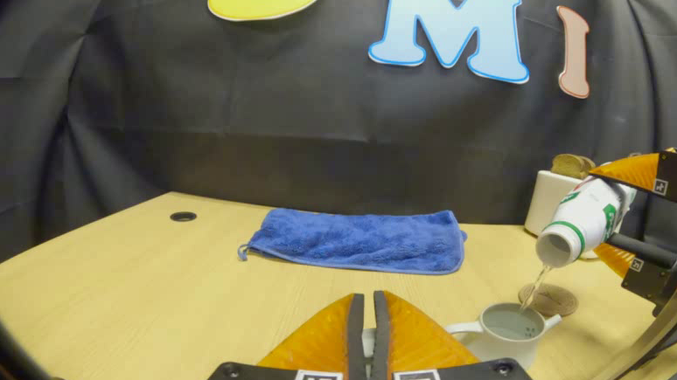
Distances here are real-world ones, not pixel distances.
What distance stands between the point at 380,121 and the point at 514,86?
367 mm

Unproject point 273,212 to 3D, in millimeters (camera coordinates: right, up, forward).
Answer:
(-135, -54, 572)

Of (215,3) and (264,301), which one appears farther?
(215,3)

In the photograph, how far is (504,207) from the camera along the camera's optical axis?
0.656 meters

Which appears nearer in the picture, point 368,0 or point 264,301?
point 264,301

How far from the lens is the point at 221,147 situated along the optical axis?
2.164 feet

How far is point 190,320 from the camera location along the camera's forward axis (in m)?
0.247

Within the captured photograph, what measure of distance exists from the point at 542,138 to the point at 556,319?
0.618 meters

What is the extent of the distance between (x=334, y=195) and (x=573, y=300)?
0.563m

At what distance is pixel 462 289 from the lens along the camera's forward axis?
1.196ft

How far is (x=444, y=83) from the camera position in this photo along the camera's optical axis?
1.907ft

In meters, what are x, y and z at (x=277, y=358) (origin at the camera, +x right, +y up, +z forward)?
(-0.022, -0.065, 0.078)

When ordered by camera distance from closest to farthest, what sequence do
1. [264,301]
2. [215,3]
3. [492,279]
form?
[264,301], [492,279], [215,3]

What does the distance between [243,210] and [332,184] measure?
0.752 ft

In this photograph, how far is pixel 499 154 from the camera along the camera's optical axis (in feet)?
2.023

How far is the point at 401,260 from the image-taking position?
451 millimetres

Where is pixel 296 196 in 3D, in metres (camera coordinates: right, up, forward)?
(-0.102, -0.020, 0.688)

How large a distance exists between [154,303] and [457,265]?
1.485 ft

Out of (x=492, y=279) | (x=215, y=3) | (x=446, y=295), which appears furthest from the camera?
(x=215, y=3)

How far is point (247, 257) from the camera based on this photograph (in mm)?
429

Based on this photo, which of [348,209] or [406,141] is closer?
[406,141]

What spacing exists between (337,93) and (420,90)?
191mm

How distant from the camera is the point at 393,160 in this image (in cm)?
64.3
